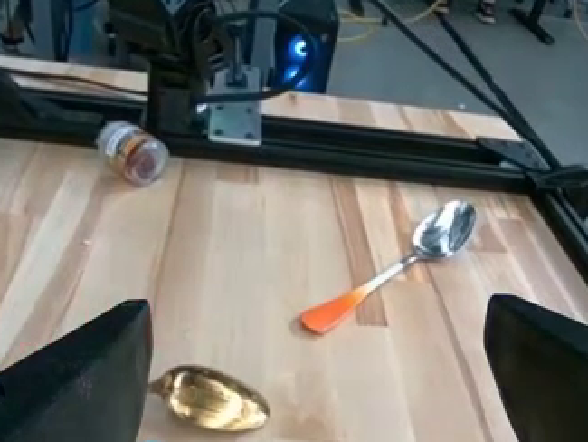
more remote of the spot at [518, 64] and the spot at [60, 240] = The spot at [518, 64].
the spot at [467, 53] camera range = 346 cm.
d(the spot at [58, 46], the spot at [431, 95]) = 212 cm.
